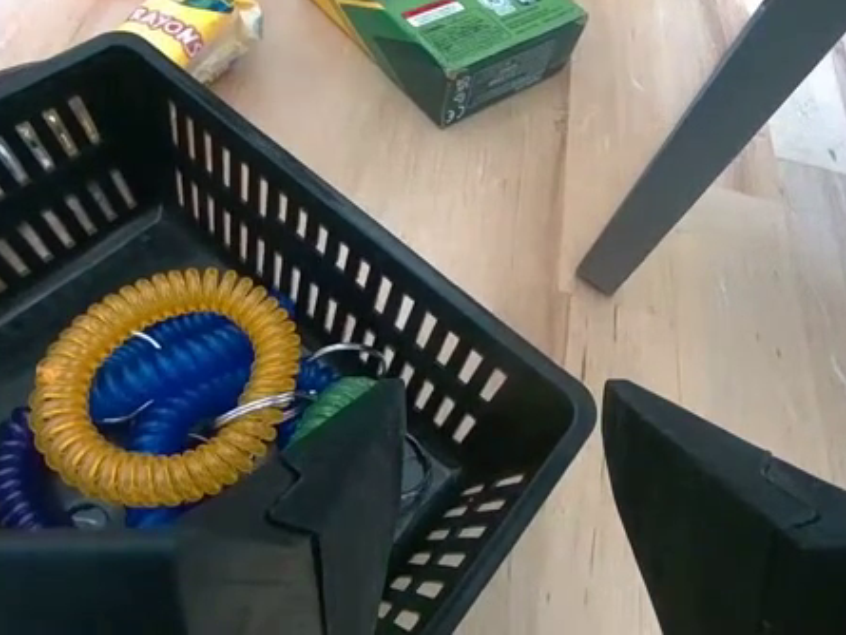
what's the forward distance to the basket at (92, 179) from the fingertips along the gripper's axis
Measure in cm. Just the number. -> 7.7
From the jaws, how far left or right is the basket at (92, 179) in cm? Just the number. Positive means right. -> -11.3
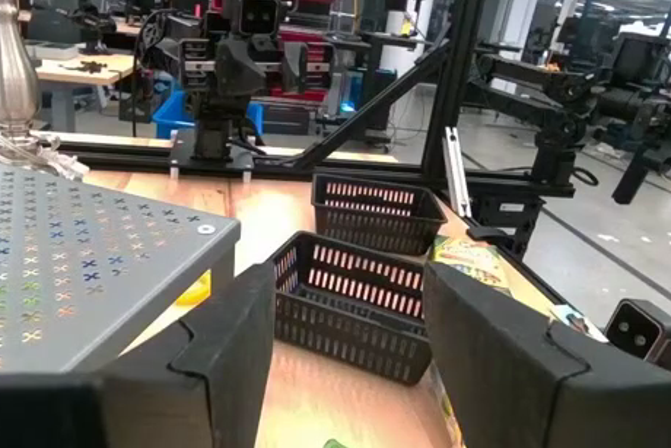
what's the forward distance to the basket at (349, 289) from the fingertips along the gripper's axis
Measure in cm. Just the number. -> 29.8
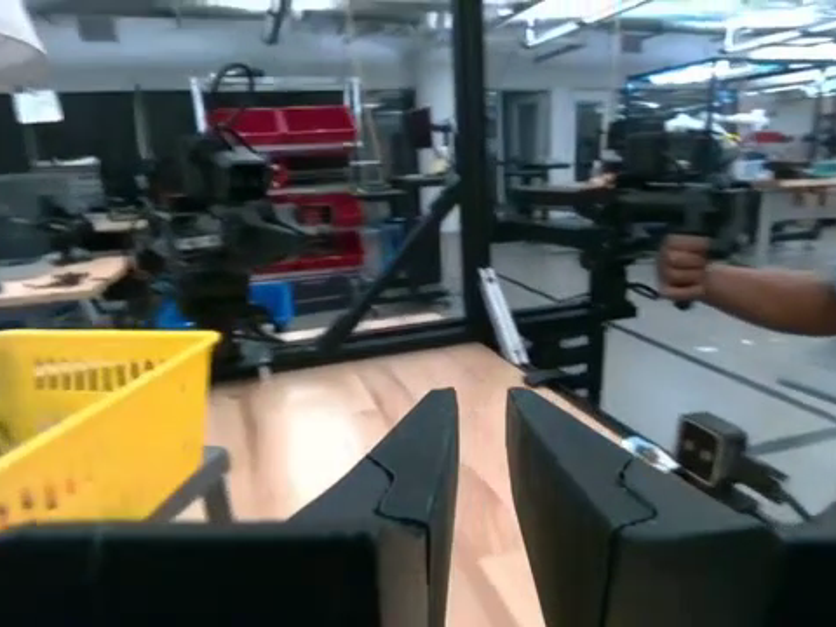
what's the forward distance to the basket at (18, 424) from the fingertips along the gripper's axis
Measure in cm. Just the number. -> 12.1
